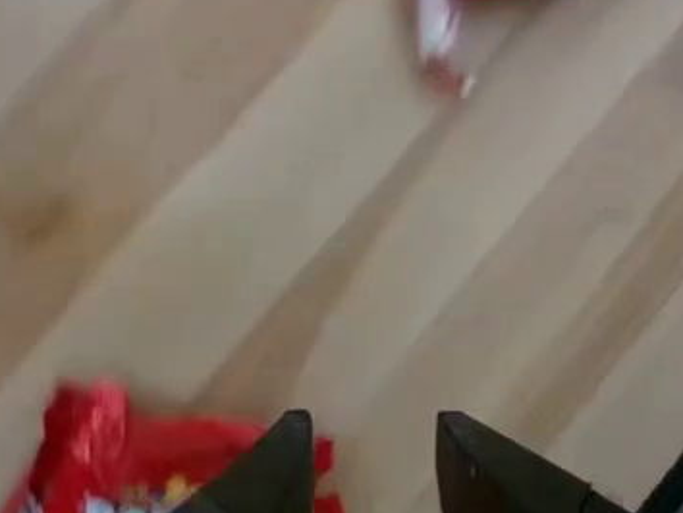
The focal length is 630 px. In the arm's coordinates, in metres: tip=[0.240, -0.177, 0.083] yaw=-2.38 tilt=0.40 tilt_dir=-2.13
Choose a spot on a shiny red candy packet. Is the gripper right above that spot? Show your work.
Shiny red candy packet: at (124, 463)
Spot straight below the gripper: (243, 324)
Gap right in the image ≈ -0.038 m
Gap up in the image ≈ -0.033 m
Image right, in the arm's axes = (cos(yaw), sin(yaw)) = (cos(-2.38), sin(-2.38)) = (-0.724, -0.690)
Image up, in the arm's axes = (-sin(yaw), cos(yaw)) = (0.690, -0.724)
Move = gap right × image right + gap up × image up = -0.038 × (-0.724, -0.690) + (-0.033) × (0.690, -0.724) = (0.005, 0.050) m
Target = tip + move = (0.240, -0.177) + (0.005, 0.050) = (0.245, -0.127) m
Distance to move = √(0.005² + 0.050²) = 0.050 m
Lined up (within 0.02 m)? 0.050 ≥ 0.02, so no
